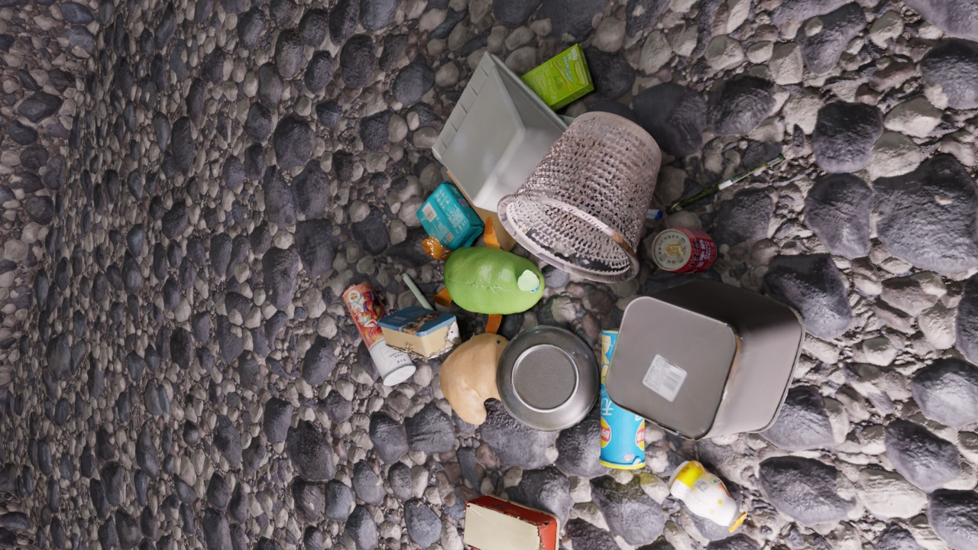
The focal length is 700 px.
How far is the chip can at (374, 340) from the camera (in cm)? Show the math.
Opposite edges: (356, 284), (402, 382)
Physical size across the line of sight: about 22.3 cm
Apparent size = sqrt((402 - 356)^2 + (382 - 284)^2) = 108 px
Depth = focal length * physical size / apparent size = 700 * 22.3 / 108 = 144.5 cm
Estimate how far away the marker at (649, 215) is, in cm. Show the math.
Opposite edges: (593, 210), (665, 215)
Physical size across the line of sight: about 11.6 cm
Apparent size = sqrt((665 - 593)^2 + (215 - 210)^2) = 72 px
Depth = focal length * physical size / apparent size = 700 * 11.6 / 72 = 112.8 cm
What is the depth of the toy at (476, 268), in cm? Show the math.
Opposite edges: (422, 241), (500, 325)
Physical size across the line of sight: about 20.5 cm
Apparent size = sqrt((500 - 422)^2 + (325 - 241)^2) = 115 px
Depth = focal length * physical size / apparent size = 700 * 20.5 / 115 = 124.8 cm
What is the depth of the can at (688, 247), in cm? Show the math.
Opposite edges: (650, 250), (716, 250)
Physical size across the line of sight: about 9.6 cm
Apparent size = 716 - 650 = 66 px
Depth = focal length * physical size / apparent size = 700 * 9.6 / 66 = 101.8 cm
